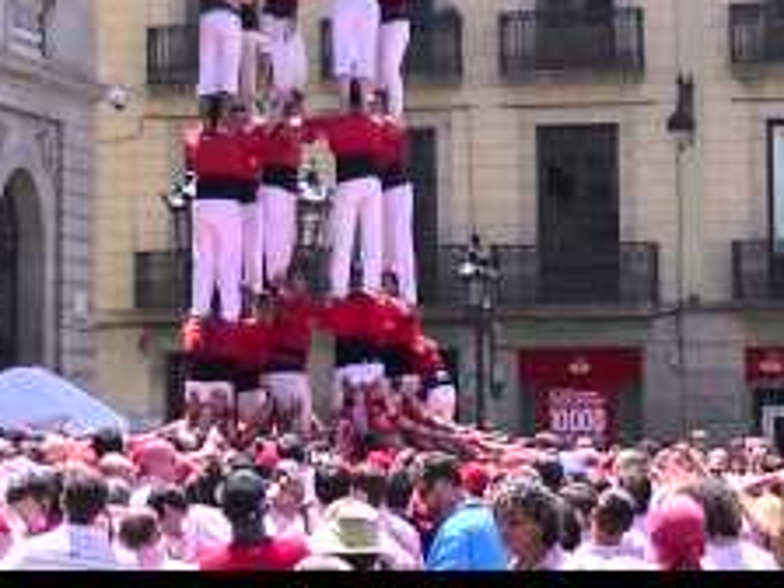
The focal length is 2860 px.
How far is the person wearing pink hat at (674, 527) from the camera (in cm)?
954.7
